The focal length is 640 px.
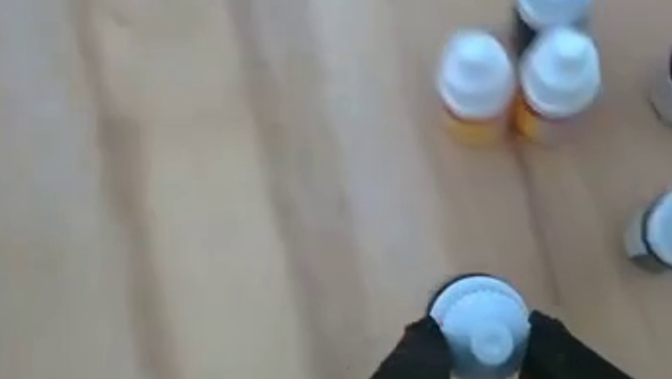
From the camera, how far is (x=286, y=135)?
0.614 ft

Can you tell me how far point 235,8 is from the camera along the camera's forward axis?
7.68 inches

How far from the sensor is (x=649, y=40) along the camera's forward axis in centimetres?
16.9

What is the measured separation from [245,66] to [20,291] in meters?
0.094

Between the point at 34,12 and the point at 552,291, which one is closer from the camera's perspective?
the point at 552,291

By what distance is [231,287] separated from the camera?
18.5cm

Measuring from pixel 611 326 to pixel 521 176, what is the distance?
47mm

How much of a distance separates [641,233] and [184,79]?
0.439 ft

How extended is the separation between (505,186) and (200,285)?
9.1 cm

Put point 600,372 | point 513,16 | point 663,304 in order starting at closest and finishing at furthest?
point 600,372, point 663,304, point 513,16

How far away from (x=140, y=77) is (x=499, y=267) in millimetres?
118

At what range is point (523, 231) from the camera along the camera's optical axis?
0.168 meters

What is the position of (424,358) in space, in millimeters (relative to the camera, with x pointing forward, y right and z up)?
(86, 12, -23)

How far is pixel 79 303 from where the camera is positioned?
19.5 cm

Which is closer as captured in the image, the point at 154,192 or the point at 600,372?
the point at 600,372

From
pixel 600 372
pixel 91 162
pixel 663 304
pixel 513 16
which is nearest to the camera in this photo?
pixel 600 372

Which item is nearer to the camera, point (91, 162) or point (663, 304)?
point (663, 304)

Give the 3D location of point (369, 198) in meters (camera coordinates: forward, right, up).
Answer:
(0.180, 0.010, -0.003)

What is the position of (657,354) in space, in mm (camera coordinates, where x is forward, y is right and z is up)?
(155, 84, -43)

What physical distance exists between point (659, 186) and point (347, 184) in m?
0.085

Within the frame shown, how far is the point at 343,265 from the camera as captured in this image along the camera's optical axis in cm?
17.9

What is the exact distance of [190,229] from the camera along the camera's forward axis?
0.624ft

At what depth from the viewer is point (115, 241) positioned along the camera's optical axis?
195 millimetres
